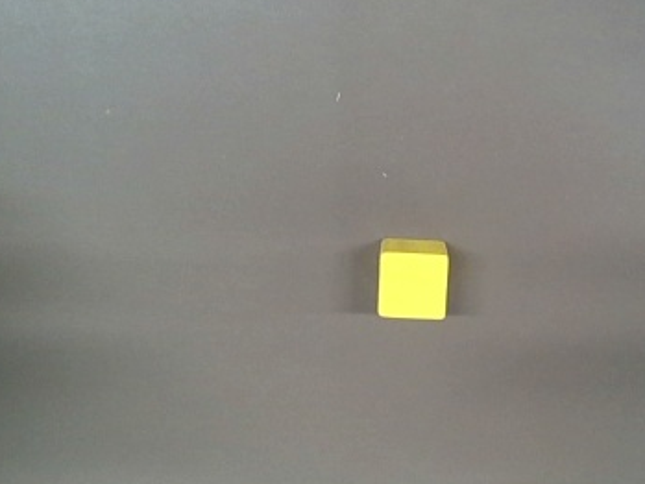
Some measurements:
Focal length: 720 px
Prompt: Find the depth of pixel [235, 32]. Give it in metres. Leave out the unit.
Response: 0.54

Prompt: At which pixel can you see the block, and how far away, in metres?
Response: [414, 281], 0.51 m

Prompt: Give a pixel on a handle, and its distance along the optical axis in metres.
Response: not in the image

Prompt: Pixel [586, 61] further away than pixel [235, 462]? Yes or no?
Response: no

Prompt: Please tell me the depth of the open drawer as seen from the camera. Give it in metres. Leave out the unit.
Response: not found

